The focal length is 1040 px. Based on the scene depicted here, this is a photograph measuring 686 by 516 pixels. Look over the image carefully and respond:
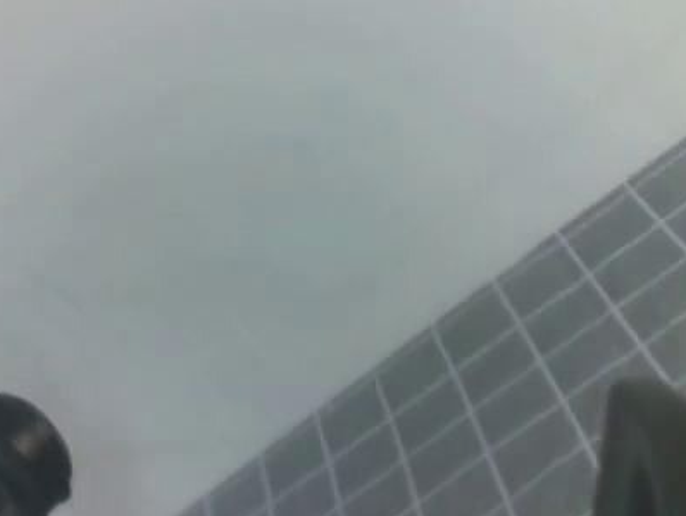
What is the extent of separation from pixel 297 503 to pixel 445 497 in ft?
0.40

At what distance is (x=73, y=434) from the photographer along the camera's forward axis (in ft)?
2.20

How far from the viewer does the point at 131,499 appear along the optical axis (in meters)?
0.70

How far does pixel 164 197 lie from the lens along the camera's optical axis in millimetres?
604

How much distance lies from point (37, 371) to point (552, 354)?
31.3 cm

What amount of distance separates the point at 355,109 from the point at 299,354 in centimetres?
17.1

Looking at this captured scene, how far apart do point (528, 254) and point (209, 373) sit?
0.22m

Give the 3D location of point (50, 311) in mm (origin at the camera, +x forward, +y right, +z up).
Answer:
(626, -178, -33)

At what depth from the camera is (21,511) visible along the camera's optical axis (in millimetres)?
547

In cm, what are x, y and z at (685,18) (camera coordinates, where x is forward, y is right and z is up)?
(61.2, 19.4, 13.7)

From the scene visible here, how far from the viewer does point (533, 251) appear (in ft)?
2.17

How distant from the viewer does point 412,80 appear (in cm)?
59.8

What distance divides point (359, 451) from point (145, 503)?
170mm

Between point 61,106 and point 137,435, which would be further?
point 137,435

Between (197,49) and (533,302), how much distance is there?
244 mm

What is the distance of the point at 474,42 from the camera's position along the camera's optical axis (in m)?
0.59

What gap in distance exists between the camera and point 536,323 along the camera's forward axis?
0.61 meters

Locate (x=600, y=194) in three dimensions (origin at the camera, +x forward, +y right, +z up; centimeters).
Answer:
(65.6, 15.8, 3.9)

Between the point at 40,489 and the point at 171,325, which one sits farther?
the point at 171,325

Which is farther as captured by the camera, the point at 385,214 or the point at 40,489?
the point at 385,214

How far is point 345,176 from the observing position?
2.030 ft
